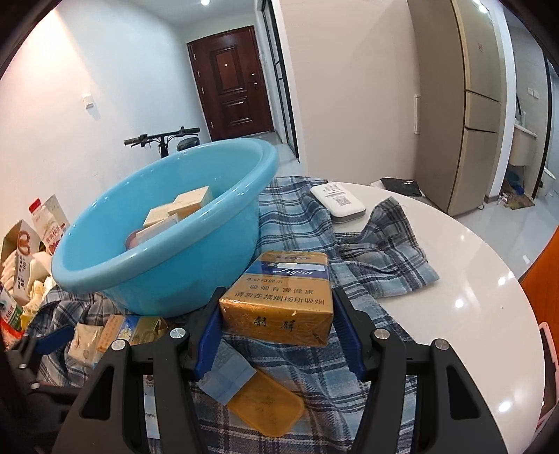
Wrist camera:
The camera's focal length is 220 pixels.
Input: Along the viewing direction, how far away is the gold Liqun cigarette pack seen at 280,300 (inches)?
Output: 3.6 in.
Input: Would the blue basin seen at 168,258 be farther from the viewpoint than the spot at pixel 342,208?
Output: No.
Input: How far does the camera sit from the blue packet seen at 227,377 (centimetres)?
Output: 12.8 cm.
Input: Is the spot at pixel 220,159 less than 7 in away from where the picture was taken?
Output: No.
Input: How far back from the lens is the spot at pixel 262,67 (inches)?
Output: 111.4 in.
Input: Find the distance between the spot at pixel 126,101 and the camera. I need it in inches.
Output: 43.2 in.
